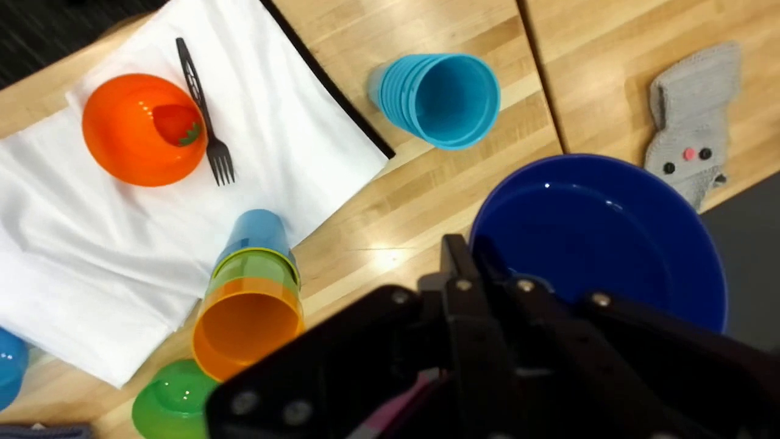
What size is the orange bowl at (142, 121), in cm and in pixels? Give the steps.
Physical size ≈ 11.7 cm
Opposite edges: (131, 74), (156, 185)
Apparent size = √((156 − 131)² + (185 − 74)²) = 114 px
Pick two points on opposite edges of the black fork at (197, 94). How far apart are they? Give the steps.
Physical size ≈ 16.7 cm
Opposite edges: (179, 38), (227, 183)
Apparent size = √((227 − 179)² + (183 − 38)²) = 153 px
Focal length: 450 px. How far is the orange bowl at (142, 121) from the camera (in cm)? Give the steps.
Depth = focal length × physical size / apparent size = 450 × 11.7 / 114 = 46.2 cm
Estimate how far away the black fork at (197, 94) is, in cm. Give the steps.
Depth = focal length × physical size / apparent size = 450 × 16.7 / 153 = 49.1 cm
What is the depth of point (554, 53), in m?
0.60
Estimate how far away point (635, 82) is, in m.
0.65
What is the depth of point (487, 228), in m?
0.20
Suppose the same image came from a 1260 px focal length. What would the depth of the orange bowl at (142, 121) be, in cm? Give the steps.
Depth = focal length × physical size / apparent size = 1260 × 11.7 / 114 = 129.3 cm
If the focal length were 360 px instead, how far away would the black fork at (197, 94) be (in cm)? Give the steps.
Depth = focal length × physical size / apparent size = 360 × 16.7 / 153 = 39.3 cm
